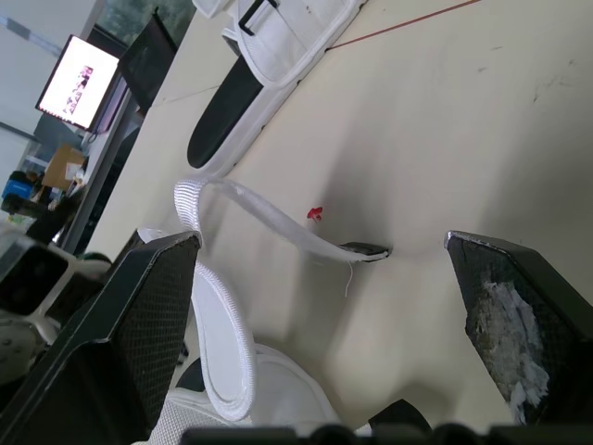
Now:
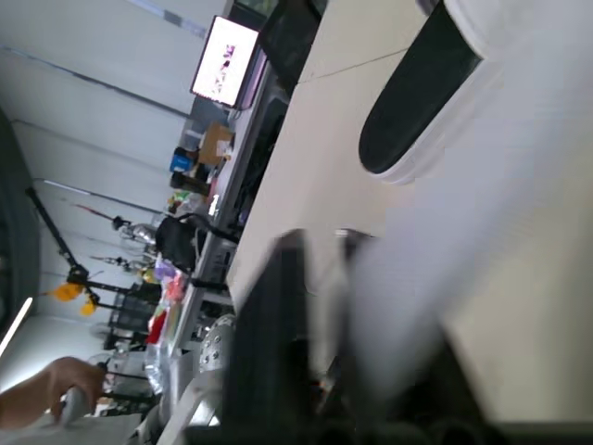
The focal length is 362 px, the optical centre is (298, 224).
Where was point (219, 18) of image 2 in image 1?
[75, 38]
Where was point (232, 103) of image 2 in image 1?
[86, 125]
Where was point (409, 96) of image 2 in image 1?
[222, 111]
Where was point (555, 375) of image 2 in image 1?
[286, 275]
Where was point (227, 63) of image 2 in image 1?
[83, 84]
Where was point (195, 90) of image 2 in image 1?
[42, 106]
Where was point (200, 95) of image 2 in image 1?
[48, 112]
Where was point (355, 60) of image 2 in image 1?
[197, 89]
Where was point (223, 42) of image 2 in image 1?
[79, 62]
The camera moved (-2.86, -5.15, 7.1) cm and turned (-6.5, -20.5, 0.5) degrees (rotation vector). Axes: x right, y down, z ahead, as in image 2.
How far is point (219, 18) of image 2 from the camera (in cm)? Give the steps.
Match in image 1: (75, 38)
Lens distortion: small
With the camera's turn undone = (75, 38) rotated by (6.5, 20.5, -0.5) degrees = (217, 15)
Shift in y = 15 − 18 = -3 px, too small to triangulate
Depth by eye ≈ 144.2 cm
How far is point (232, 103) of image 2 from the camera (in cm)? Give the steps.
Match in image 1: (86, 125)
Lens distortion: small
With the camera's turn undone = (86, 125) rotated by (6.5, 20.5, -0.5) degrees = (230, 96)
Shift in y = 96 − 103 = -7 px, too small to triangulate
Depth by eye ≈ 146.1 cm
